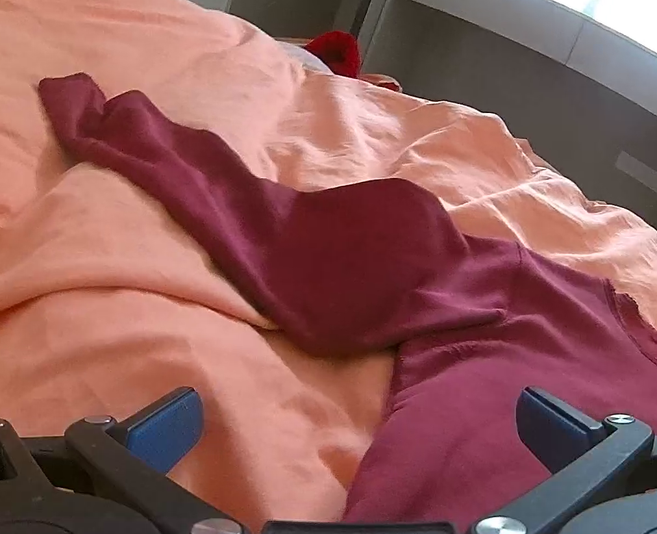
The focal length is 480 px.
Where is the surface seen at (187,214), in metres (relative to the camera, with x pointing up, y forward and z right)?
(0.030, 0.268, -0.081)

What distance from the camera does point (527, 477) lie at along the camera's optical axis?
197 millimetres

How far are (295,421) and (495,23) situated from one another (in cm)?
171.2

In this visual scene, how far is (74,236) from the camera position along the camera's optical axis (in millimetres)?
196

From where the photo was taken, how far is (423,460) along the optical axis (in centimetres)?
18.9

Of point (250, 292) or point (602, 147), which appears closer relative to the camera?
point (250, 292)

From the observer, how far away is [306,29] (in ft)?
7.12

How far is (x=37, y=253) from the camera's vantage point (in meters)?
0.18

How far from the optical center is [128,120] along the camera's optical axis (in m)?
0.32

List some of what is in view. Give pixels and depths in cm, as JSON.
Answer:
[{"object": "grey ledge", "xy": [581, 34], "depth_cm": 137.0}, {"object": "orange bedsheet", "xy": [61, 281], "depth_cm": 17.0}]

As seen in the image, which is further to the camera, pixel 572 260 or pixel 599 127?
pixel 599 127

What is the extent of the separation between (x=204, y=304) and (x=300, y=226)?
0.399 ft

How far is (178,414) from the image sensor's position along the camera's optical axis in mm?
123

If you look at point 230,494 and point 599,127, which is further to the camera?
point 599,127

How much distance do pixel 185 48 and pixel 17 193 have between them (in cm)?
44.1

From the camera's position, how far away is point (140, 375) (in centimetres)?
15.8

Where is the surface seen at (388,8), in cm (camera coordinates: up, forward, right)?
(97.1, 163.4, 21.3)

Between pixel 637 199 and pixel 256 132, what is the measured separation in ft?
6.69
